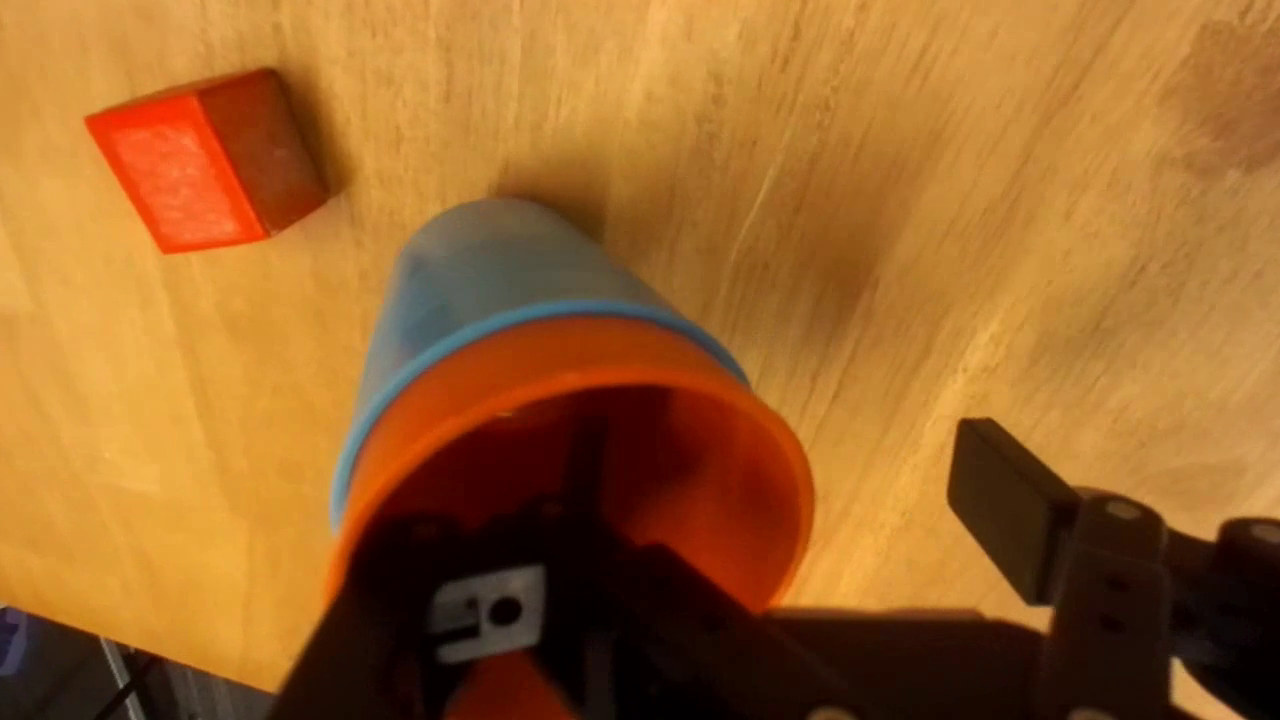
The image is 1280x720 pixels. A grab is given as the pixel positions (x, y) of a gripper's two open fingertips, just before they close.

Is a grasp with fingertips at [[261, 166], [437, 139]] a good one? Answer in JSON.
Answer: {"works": false, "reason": "finger_hits_object"}

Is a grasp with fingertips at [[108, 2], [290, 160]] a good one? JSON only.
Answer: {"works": false, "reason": "finger_hits_object"}

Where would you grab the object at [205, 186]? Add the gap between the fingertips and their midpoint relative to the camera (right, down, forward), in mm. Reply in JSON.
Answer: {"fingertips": [[178, 257], [361, 96]], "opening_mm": 89, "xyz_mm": [-105, -49, 200]}

